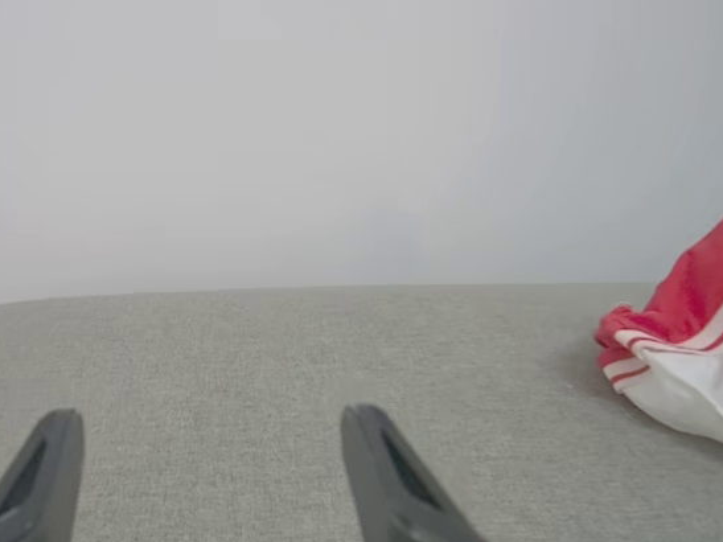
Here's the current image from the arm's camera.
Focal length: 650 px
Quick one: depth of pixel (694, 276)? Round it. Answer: I'd estimate 39 cm.
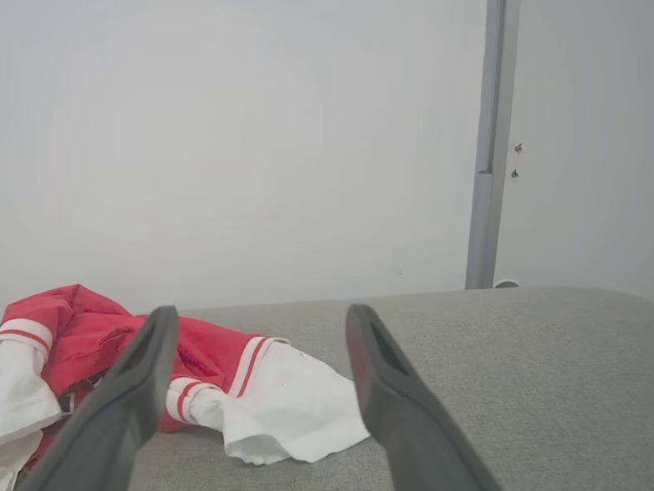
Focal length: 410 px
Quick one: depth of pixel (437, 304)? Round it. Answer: I'd estimate 46 cm.
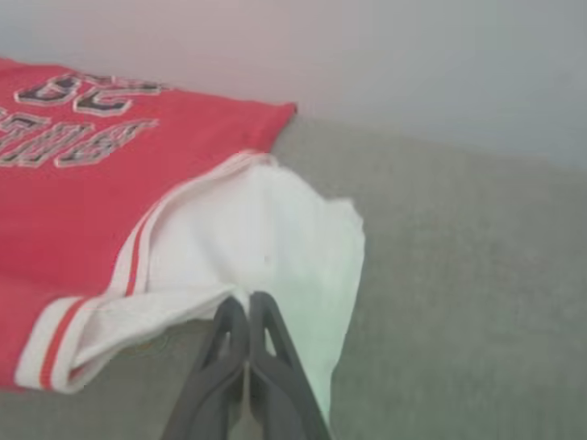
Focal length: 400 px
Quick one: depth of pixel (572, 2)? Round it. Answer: I'd estimate 32 cm.
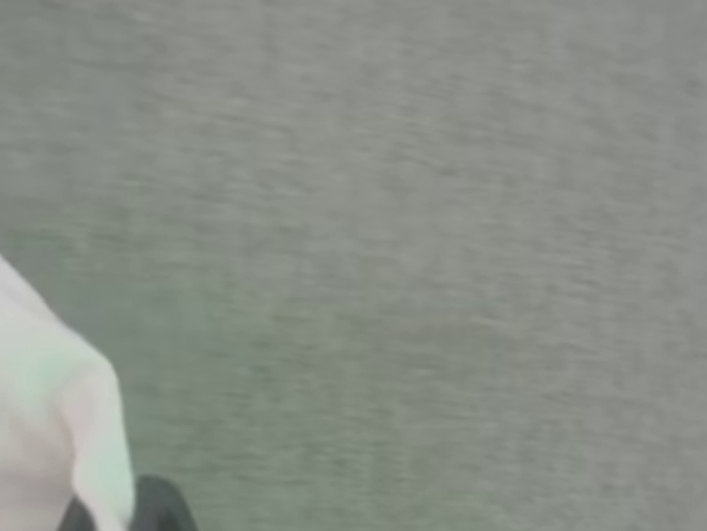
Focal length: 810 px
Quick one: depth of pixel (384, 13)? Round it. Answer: I'd estimate 17 cm.
